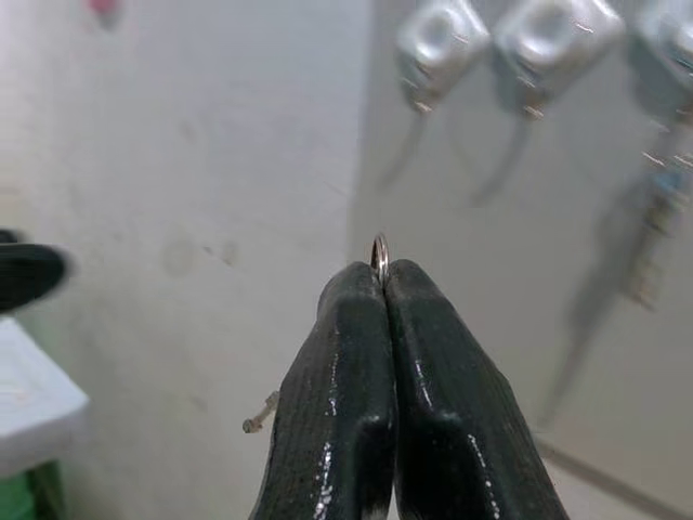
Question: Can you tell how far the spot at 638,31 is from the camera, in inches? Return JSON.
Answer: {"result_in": 7.1}

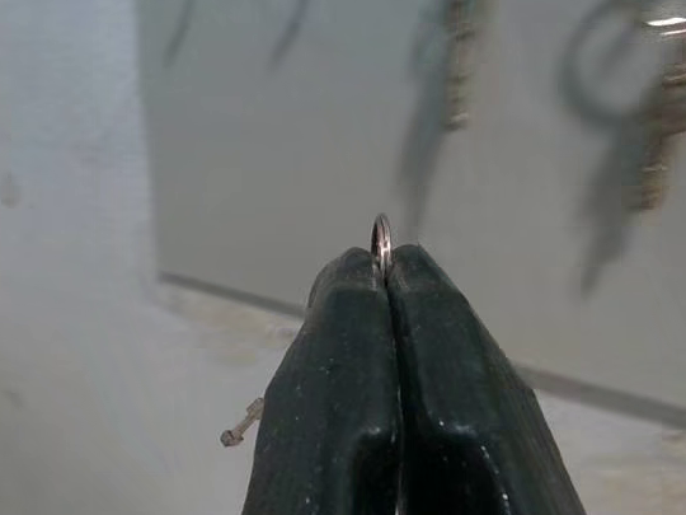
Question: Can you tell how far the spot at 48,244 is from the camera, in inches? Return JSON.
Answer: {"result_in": 14.1}

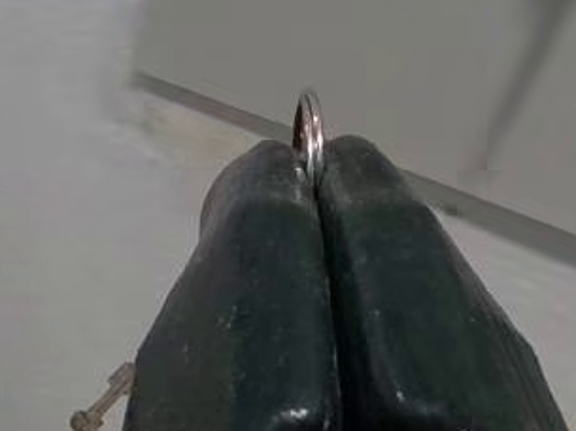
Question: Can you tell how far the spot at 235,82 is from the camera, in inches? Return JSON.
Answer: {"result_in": 12.0}

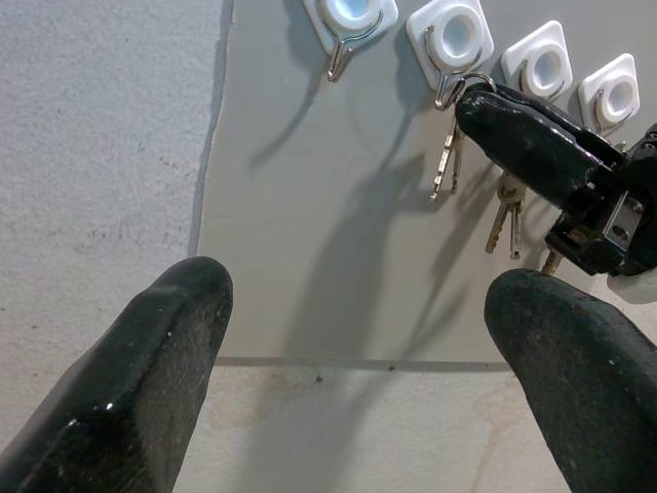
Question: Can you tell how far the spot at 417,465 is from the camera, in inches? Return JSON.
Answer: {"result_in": 13.5}

